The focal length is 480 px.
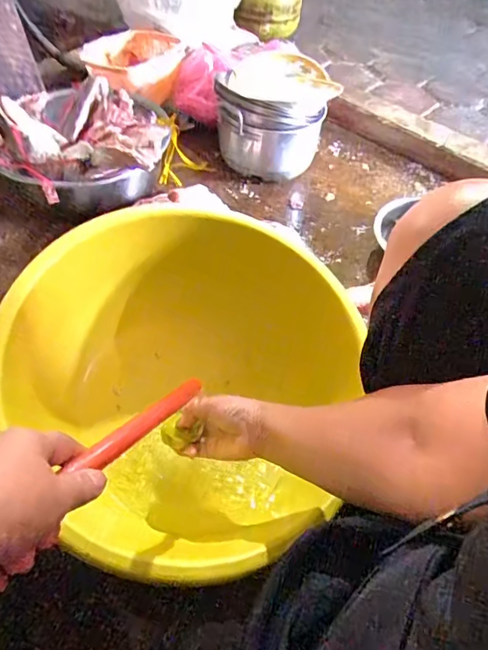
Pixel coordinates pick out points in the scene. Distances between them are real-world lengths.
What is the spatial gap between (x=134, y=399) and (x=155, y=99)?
0.783 meters

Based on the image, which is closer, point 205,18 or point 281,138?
point 281,138

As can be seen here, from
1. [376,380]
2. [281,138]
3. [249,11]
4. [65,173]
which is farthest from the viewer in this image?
[249,11]

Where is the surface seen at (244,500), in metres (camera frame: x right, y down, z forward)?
(0.001, 0.227, 0.618)

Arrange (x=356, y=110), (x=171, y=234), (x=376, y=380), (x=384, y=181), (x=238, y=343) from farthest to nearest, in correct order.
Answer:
1. (x=356, y=110)
2. (x=384, y=181)
3. (x=238, y=343)
4. (x=171, y=234)
5. (x=376, y=380)

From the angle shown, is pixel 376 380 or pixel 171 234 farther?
pixel 171 234

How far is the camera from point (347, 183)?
1135 mm

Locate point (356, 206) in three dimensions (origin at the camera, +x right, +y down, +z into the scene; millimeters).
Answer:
(255, -270, 1083)

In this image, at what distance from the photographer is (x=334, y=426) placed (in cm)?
39.9

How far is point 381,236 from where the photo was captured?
0.962 m

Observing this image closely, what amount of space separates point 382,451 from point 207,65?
1.090 m

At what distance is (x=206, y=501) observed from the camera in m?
0.622

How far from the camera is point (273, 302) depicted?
2.223 ft

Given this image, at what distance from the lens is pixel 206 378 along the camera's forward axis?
2.362ft

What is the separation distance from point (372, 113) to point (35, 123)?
81.8 cm

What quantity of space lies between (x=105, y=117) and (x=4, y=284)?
38.6 cm

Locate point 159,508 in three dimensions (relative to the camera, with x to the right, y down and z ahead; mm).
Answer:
(-108, 237, 614)

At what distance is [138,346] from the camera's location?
681 millimetres

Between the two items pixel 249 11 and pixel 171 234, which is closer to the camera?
pixel 171 234

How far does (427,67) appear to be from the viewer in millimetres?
1541

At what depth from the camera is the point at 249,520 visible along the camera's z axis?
60.5 cm

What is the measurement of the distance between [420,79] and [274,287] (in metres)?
1.225

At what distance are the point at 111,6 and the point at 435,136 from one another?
120.4cm
